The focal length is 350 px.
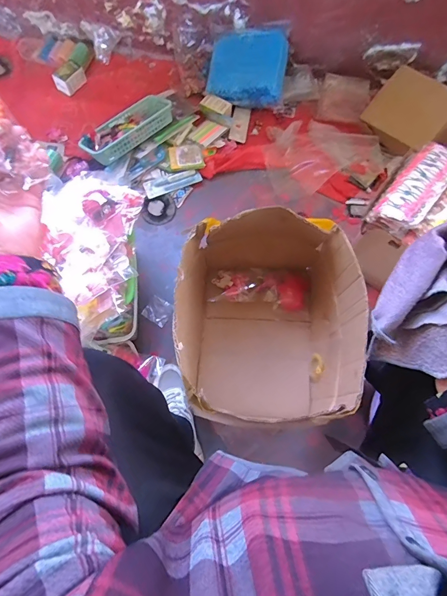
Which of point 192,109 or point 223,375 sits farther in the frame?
point 192,109

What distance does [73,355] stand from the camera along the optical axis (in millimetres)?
335

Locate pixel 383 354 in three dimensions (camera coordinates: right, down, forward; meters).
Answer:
(0.192, 0.068, 0.423)

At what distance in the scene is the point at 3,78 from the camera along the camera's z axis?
1156mm

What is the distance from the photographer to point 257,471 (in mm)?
447

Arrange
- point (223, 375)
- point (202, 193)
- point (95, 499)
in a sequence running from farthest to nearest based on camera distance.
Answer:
point (202, 193) → point (223, 375) → point (95, 499)

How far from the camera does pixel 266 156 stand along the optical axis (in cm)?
99.8

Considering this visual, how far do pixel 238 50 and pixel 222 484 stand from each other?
1.085 m

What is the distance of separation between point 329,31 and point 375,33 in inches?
5.22

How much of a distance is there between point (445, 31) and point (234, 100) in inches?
24.06

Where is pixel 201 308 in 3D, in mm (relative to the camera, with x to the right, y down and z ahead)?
(-54, 25, 859)

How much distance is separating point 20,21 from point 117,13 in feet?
1.161

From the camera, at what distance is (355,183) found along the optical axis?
40.45 inches

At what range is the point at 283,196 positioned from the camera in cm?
100.9

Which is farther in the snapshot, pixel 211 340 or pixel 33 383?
pixel 211 340

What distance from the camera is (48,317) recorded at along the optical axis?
1.051 ft

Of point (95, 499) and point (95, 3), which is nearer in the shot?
point (95, 499)

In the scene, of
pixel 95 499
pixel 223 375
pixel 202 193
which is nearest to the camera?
pixel 95 499

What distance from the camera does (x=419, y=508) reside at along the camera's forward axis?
9.94 inches

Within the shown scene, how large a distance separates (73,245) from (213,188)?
21.19 inches

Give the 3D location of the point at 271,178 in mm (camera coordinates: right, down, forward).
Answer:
(137, -344, 1010)

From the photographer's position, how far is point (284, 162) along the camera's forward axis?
39.90 inches

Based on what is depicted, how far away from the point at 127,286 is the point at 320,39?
972mm
